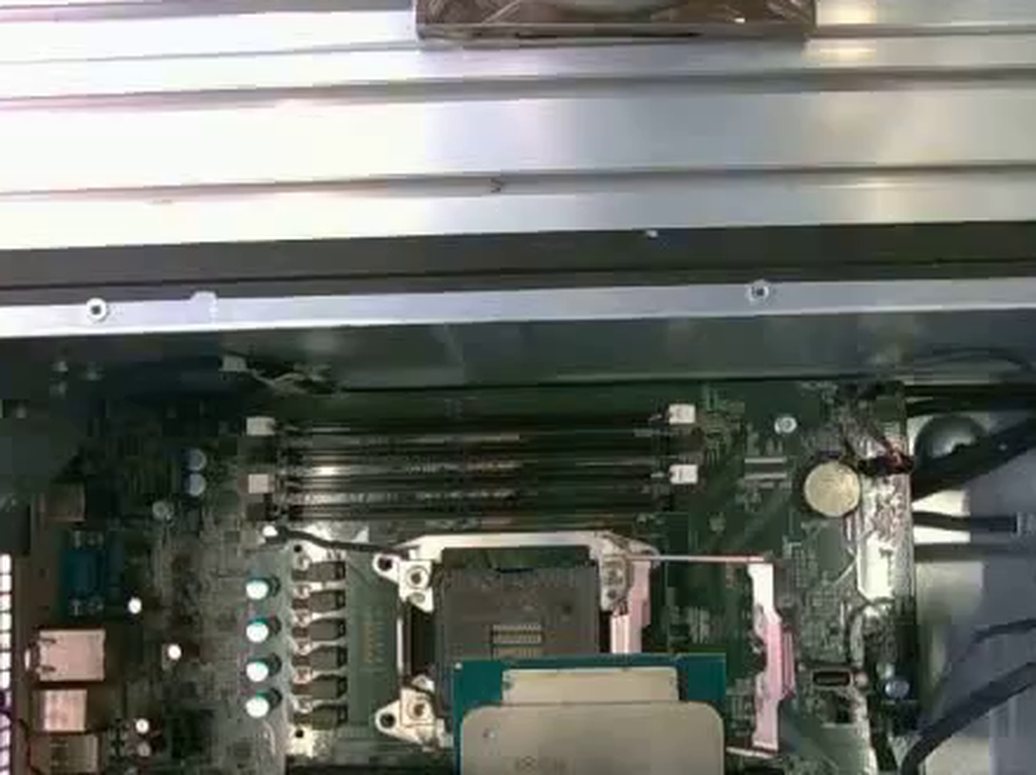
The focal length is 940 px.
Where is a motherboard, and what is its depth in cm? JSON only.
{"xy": [290, 555], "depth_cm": 33.8}
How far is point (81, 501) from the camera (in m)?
0.32
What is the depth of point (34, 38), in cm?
37.7
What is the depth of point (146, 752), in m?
0.32
